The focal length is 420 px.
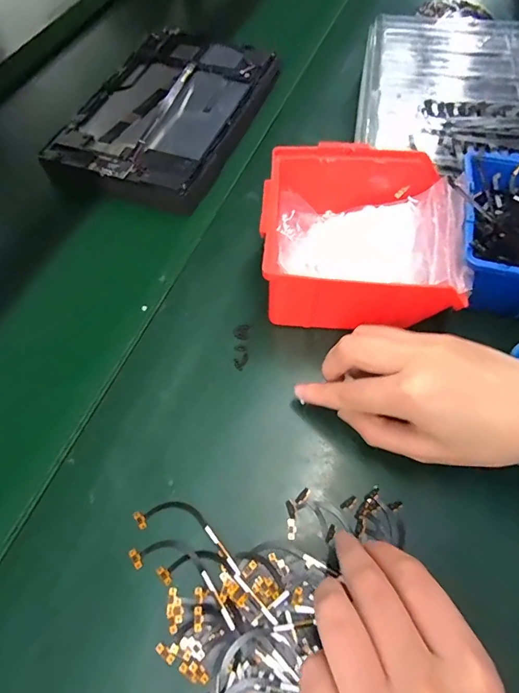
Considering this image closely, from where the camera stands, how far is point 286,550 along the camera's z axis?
23.9cm

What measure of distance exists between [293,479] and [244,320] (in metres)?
0.120

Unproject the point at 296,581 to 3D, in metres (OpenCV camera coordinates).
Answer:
(0.020, 0.128, 0.229)

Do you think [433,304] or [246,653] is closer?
[246,653]

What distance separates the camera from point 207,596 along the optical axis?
0.747 feet

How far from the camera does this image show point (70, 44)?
121.4 centimetres

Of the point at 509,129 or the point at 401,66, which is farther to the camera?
the point at 401,66

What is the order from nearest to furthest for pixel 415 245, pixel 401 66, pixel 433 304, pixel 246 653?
1. pixel 246 653
2. pixel 433 304
3. pixel 415 245
4. pixel 401 66

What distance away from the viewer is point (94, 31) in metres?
1.211

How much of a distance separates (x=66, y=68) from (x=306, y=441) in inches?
56.70

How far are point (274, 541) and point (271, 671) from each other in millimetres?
60

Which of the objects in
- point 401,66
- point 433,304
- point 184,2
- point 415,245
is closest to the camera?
point 433,304

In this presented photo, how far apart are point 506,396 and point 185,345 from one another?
0.207 meters

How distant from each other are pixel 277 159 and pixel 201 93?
18.3cm

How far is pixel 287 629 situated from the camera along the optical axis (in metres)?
0.217

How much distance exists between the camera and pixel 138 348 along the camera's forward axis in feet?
1.010

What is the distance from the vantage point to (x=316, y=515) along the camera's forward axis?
24.9 centimetres

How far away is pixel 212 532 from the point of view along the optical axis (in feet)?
0.798

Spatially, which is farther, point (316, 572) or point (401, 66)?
point (401, 66)

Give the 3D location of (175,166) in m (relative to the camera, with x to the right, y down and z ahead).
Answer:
(-0.075, -0.160, 0.372)

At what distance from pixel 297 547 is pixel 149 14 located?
59.51 inches

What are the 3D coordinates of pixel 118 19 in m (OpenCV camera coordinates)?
(-0.411, -0.953, 1.219)

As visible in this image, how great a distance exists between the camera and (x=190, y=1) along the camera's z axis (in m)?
1.244
